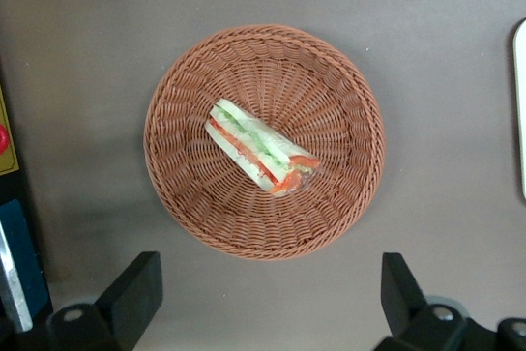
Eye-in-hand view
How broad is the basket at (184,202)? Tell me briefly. Something like 295 mm.
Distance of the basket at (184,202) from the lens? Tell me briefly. Looks like 490 mm.
